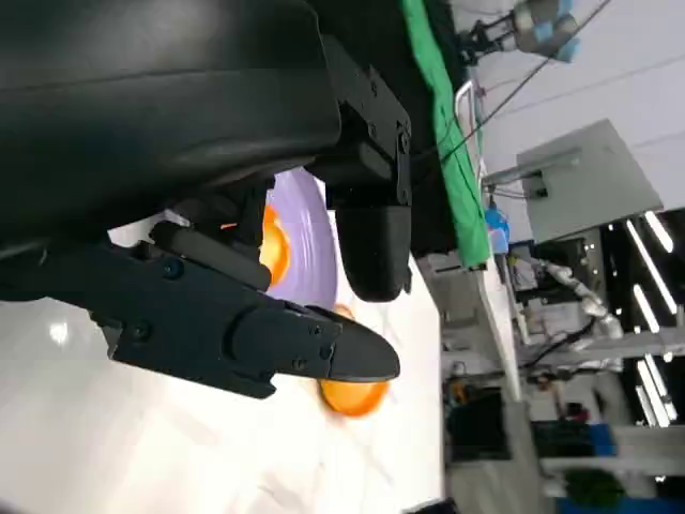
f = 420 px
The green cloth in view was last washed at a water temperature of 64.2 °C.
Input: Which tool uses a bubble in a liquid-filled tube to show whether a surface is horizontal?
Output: A spirit level
Input: Which is the far one, point (188, 497) or point (552, 404)?
Output: point (552, 404)
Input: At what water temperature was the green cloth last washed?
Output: 64.2 °C
Input: which of the plate located at (298, 220) and point (636, 394) does the camera see from farther away
Output: point (636, 394)
Input: How far is point (579, 152) from me, looking through this camera, in m? Leave out the unit.
Output: 1.39
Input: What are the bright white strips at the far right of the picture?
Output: They are lights that are switched on.
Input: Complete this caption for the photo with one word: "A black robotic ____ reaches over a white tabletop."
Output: Gripper
Input: distance the plate located at (298, 220) and point (552, 404)
(Unit: m) Leave out the unit.
Output: 5.23
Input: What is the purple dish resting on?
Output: The white tabletop
